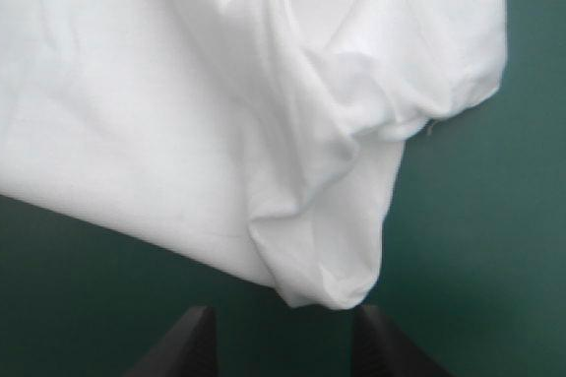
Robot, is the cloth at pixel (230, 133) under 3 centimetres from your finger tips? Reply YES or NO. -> NO.
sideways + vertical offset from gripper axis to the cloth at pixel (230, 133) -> Left 1.5 centimetres; up 4.4 centimetres.
